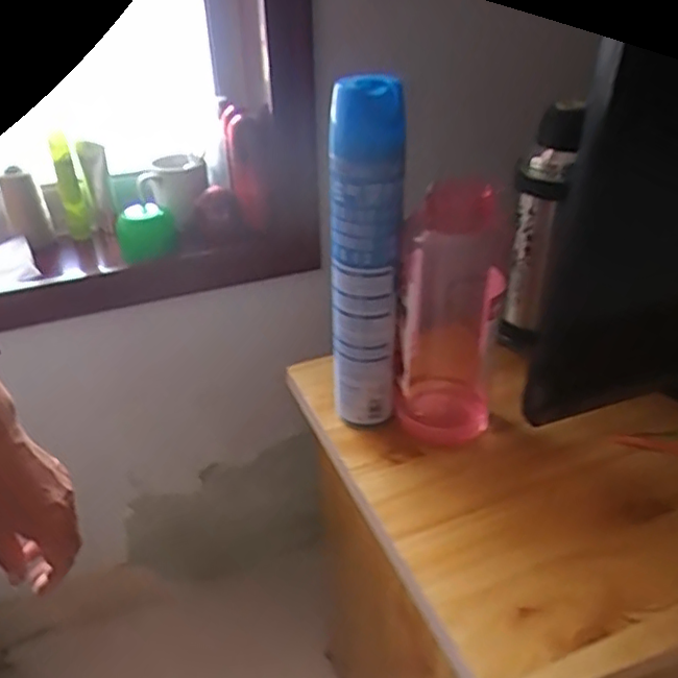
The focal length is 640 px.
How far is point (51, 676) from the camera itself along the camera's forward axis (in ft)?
3.961

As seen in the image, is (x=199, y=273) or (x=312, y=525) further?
(x=312, y=525)

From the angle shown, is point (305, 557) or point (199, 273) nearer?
point (199, 273)

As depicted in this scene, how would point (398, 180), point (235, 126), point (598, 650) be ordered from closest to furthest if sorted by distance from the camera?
point (598, 650) → point (398, 180) → point (235, 126)

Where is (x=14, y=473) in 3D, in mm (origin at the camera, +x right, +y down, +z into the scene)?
(-249, 103, 493)

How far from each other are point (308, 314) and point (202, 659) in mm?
722

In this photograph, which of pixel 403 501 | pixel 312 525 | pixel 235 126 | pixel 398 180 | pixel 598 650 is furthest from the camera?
pixel 312 525

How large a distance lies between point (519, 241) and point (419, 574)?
0.381m

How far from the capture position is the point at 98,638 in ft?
4.018

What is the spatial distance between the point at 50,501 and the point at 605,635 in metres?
0.439

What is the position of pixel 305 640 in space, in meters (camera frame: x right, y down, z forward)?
(-0.060, 0.533, 1.136)

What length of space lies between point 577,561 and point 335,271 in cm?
33.0

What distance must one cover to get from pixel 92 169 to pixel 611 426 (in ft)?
2.492

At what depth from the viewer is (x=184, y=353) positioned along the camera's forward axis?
984 mm

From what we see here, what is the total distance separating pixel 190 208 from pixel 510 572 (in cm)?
61.4

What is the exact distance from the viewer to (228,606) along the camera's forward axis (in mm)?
1198

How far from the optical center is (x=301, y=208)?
86.3cm

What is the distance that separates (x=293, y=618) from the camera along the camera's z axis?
1.152 m

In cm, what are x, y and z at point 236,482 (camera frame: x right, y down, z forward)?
(-17.4, 24.2, 108.9)

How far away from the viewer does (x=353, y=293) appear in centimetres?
60.0

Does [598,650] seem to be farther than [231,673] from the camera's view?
No

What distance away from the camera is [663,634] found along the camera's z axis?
1.587ft

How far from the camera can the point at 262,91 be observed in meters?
0.893
